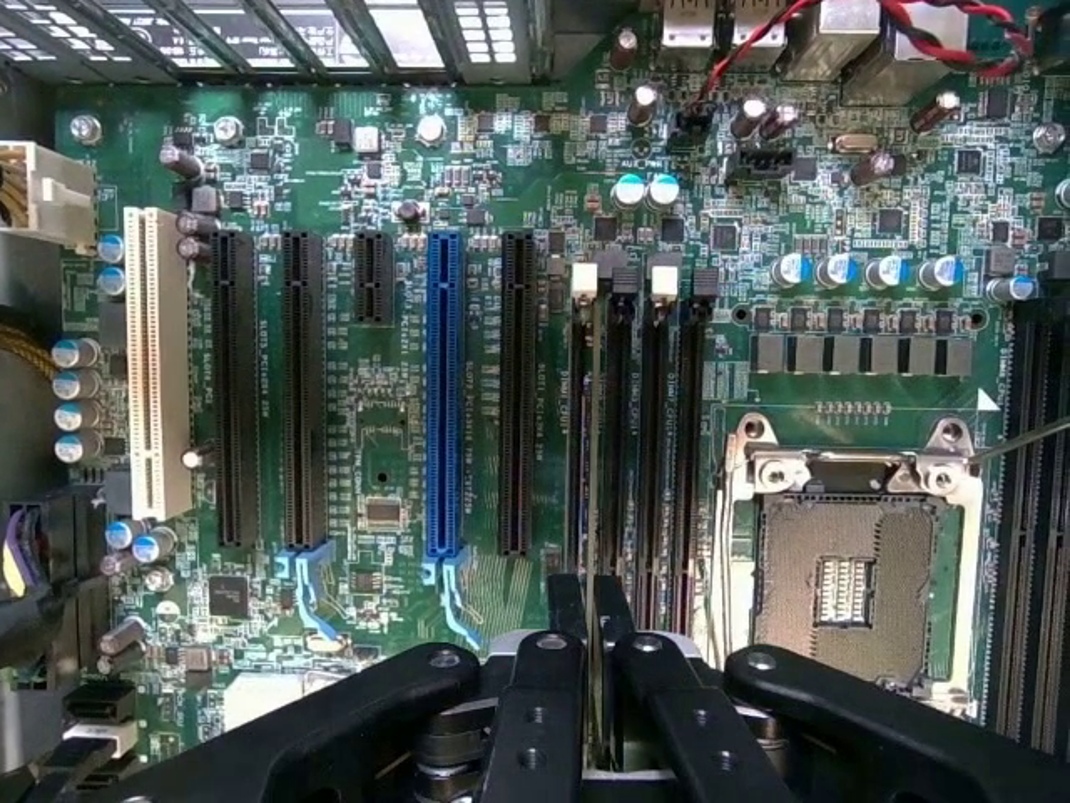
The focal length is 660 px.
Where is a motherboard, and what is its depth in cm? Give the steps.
Pixel: (447, 347)
Endpoints: (63, 406), (1008, 358)
Size in the image = sqrt((1008 - 63)^2 + (406 - 358)^2) = 946 px
Real size ≈ 27.0 cm
Depth = focal length * real size / size in the image = 660 * 27.0 / 946 = 18.8 cm
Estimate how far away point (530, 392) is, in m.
0.187
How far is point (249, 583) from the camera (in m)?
0.198
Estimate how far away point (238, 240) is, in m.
0.182
